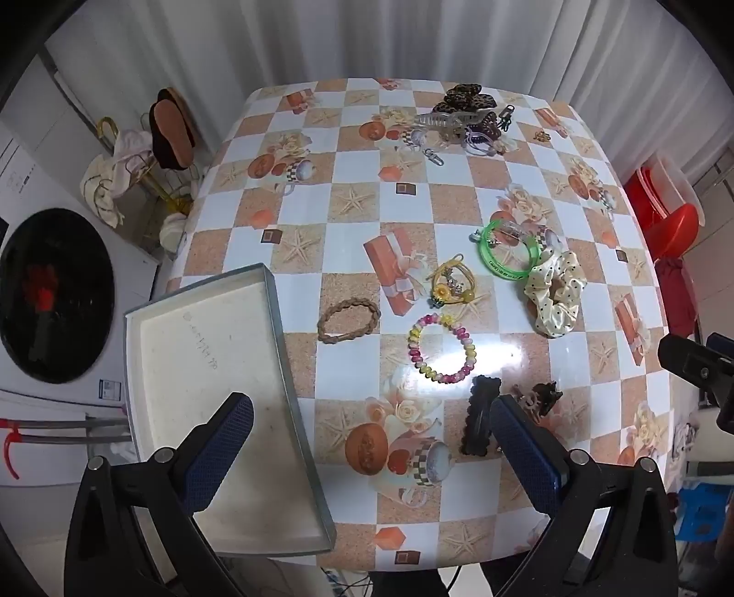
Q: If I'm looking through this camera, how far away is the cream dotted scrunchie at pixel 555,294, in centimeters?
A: 27.1 centimeters
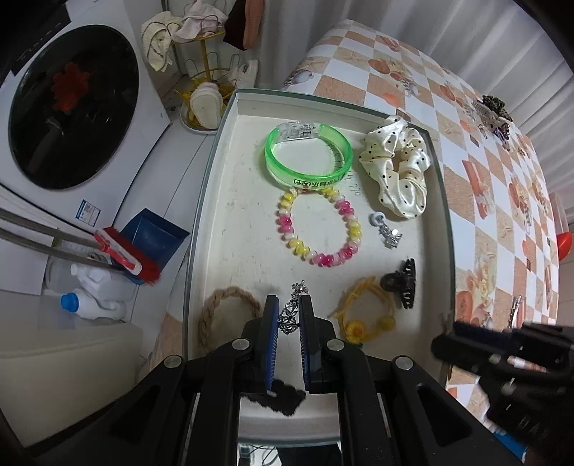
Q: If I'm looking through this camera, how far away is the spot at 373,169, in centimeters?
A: 17.7 centimeters
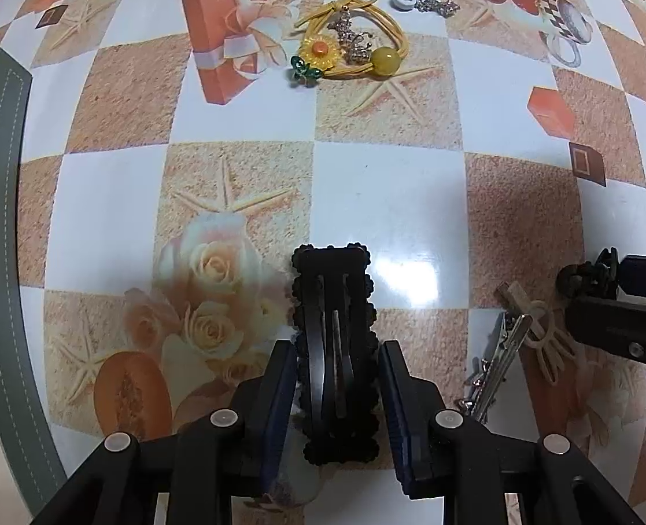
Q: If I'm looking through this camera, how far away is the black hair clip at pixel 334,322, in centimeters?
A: 12.1 centimeters
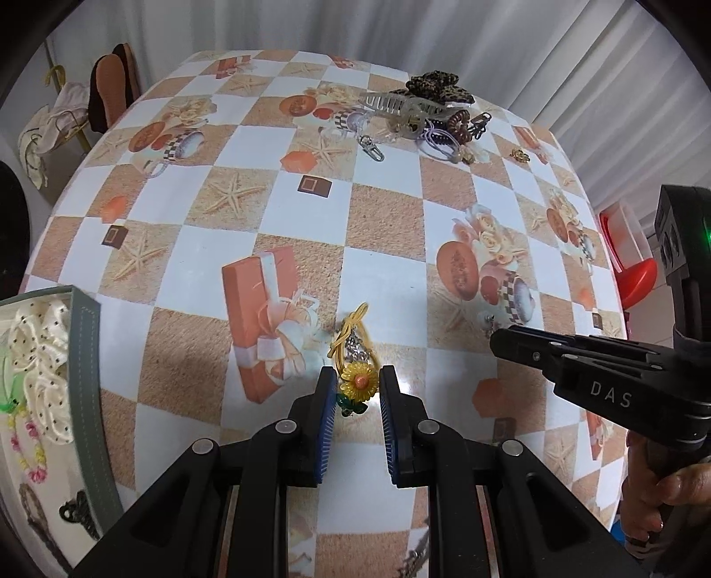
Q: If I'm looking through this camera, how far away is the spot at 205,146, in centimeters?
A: 20.1 centimeters
